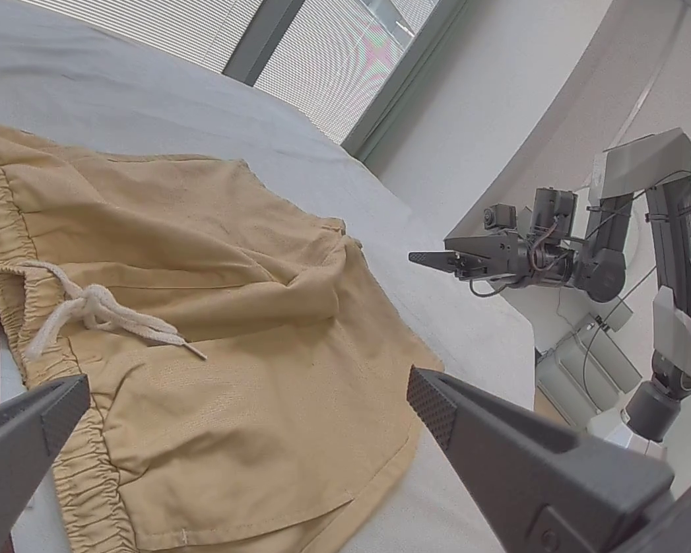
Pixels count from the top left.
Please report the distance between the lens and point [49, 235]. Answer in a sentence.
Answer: Point [49, 235] sits about 0.15 m away.
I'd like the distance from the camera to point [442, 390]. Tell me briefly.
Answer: Somewhere near 0.09 m.
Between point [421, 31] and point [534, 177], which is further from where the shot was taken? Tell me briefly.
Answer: Point [534, 177].
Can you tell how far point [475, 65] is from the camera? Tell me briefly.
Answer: 1.88 m.
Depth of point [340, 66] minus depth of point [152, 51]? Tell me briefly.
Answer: Roughly 0.89 m farther from the camera.
